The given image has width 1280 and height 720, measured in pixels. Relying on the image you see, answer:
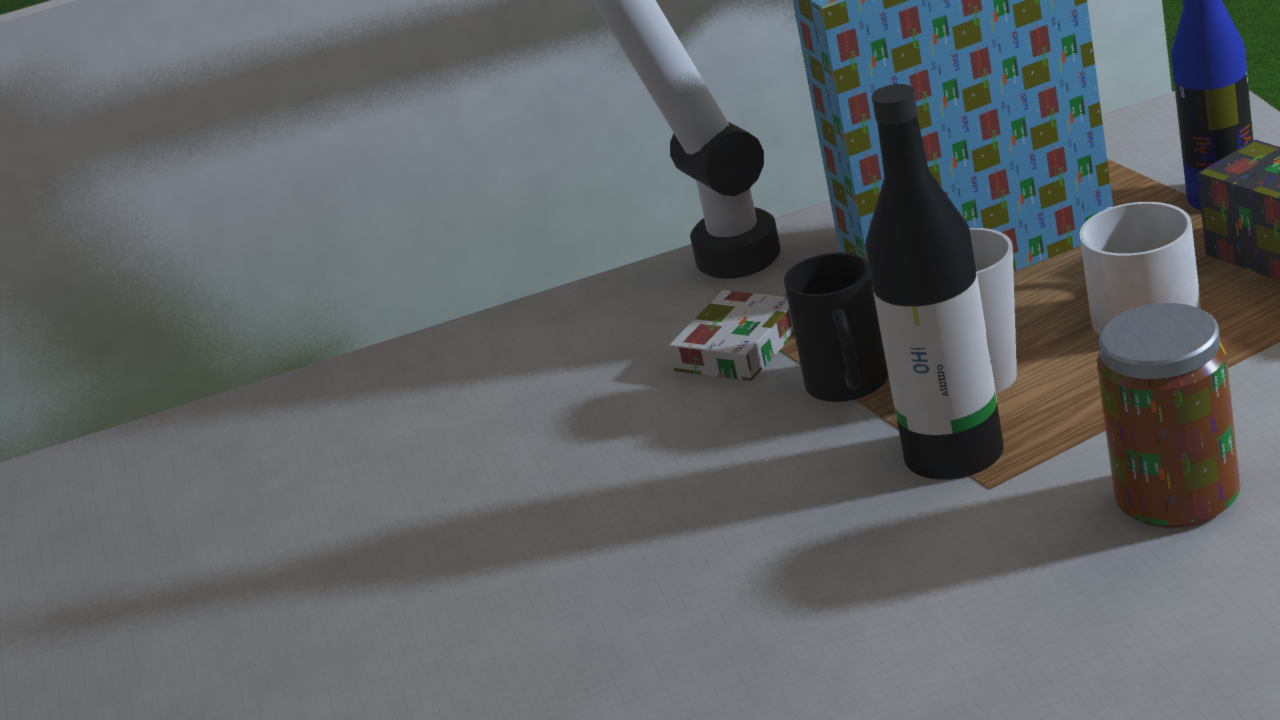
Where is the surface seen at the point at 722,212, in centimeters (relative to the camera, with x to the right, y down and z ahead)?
(7.2, -12.9, 222.8)

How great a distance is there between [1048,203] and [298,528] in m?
0.68

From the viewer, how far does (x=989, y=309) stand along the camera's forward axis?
6.395ft

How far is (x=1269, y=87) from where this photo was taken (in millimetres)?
4180

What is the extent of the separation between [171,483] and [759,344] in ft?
1.66

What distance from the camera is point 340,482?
2.08m

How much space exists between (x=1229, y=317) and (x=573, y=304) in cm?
58.0

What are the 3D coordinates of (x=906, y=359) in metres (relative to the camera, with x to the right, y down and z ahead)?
(0.194, 0.000, 1.860)

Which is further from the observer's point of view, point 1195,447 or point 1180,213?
point 1180,213

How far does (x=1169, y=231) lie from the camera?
2.04m

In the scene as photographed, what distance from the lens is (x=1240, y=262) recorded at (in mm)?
2080

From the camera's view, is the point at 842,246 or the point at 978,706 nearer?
the point at 978,706

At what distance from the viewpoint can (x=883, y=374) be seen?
2.04 metres

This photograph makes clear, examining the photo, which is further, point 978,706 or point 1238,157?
point 1238,157

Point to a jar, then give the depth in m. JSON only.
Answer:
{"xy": [1168, 415], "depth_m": 1.742}

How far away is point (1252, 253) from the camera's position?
81.22 inches

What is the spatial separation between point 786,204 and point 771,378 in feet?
1.51

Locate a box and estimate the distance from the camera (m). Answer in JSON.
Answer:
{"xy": [733, 336], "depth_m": 2.103}

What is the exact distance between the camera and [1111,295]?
2002mm
